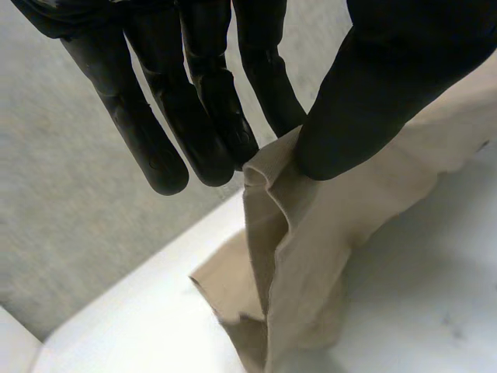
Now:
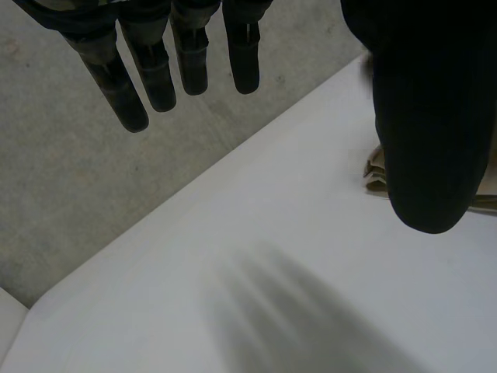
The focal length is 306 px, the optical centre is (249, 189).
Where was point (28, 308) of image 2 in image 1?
[42, 343]
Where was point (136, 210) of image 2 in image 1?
[141, 253]
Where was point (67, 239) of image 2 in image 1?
[79, 280]
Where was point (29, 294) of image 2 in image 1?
[44, 330]
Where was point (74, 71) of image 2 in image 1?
[94, 138]
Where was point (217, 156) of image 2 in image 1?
[213, 205]
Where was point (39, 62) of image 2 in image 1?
[65, 131]
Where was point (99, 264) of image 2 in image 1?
[107, 303]
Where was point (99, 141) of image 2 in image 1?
[111, 194]
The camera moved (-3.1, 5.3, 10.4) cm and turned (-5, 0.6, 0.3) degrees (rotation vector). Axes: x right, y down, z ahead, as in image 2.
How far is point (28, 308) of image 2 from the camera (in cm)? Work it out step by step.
In image 1: (42, 343)
Lens distortion: small
With the camera's turn undone = (42, 343) rotated by (5, -0.6, -0.3) degrees = (46, 313)
Parallax in x = 46 - 28 = 18 px
Pixels from centre = 46 - 249 = -203 px
Depth = (focal length × move right - pixels from centre × move ahead) / parallax = (306 × (-3.1) - (-203) × 10.4) / 18 = (-948.6 - (-2111.2)) / 18 = 1162.6 / 18 = 64.6 cm
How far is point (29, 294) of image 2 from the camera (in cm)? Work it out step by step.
In image 1: (44, 330)
Lens distortion: small
With the camera's turn undone = (44, 330) rotated by (5, -0.6, -0.3) degrees = (47, 301)
Parallax in x = 47 - 29 = 18 px
Pixels from centre = 47 - 249 = -202 px
Depth = (focal length × move right - pixels from centre × move ahead) / parallax = (306 × (-3.1) - (-202) × 10.4) / 18 = (-948.6 - (-2100.8)) / 18 = 1152.2 / 18 = 64.0 cm
